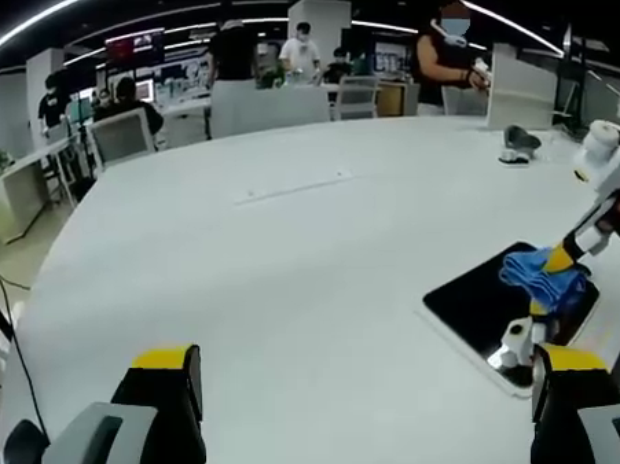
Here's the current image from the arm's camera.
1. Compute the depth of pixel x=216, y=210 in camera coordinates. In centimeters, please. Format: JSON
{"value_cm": 56.9}
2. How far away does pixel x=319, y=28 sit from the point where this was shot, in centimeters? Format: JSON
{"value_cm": 413.4}
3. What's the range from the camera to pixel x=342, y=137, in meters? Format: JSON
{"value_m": 1.025}
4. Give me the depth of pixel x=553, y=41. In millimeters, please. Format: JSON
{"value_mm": 2919}
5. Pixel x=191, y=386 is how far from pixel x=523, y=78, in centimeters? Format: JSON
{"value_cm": 166.8}
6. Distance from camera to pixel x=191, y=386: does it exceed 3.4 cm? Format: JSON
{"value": true}
